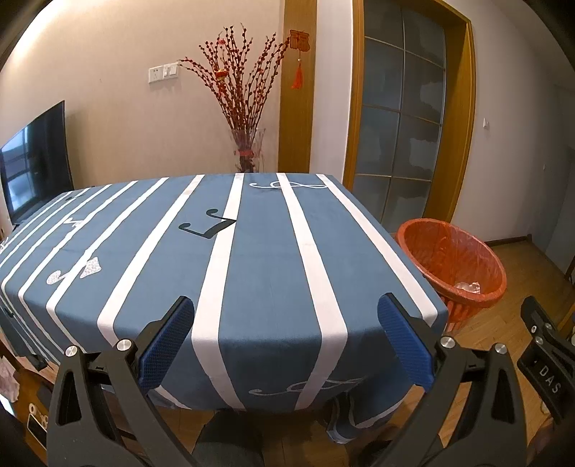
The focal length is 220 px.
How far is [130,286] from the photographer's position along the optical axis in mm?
236

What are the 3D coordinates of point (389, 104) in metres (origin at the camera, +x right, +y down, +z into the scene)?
(0.718, -0.904, 1.239)

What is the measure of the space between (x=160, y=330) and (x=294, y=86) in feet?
1.946

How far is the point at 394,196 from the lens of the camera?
1.617 meters

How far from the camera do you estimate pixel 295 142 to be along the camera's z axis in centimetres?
103.8

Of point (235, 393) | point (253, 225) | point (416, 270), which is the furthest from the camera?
point (253, 225)

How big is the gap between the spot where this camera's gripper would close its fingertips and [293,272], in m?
0.159

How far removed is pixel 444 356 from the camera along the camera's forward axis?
0.185 feet

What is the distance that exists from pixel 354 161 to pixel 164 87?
1.085m

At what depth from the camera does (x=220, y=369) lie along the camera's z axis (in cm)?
21.1

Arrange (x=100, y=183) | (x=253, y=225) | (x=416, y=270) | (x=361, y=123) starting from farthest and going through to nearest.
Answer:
(x=361, y=123)
(x=100, y=183)
(x=253, y=225)
(x=416, y=270)

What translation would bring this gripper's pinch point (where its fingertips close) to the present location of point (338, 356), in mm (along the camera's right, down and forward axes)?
(60, 106, 90)

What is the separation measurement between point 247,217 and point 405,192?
1.611 m

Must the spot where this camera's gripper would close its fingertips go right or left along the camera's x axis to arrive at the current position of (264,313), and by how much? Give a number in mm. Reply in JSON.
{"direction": "left", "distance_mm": 24}

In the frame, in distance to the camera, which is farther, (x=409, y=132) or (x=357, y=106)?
(x=409, y=132)

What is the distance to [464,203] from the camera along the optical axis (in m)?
1.404

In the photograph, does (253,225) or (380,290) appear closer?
(380,290)

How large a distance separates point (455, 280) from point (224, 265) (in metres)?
0.568

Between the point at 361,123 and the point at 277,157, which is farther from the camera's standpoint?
the point at 361,123

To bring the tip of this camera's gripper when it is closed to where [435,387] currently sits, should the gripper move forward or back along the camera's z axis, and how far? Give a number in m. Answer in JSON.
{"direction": "back", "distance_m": 0.086}

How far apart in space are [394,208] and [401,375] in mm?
1622

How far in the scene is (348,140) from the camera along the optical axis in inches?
41.92

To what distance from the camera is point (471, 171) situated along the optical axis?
1.255m

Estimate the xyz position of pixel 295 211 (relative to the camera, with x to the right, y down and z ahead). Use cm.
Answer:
(1.9, -4.6, 45.6)

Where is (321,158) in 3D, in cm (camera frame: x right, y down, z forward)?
(18.0, -39.5, 110.9)

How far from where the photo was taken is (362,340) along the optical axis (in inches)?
8.36

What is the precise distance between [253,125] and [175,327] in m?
0.769
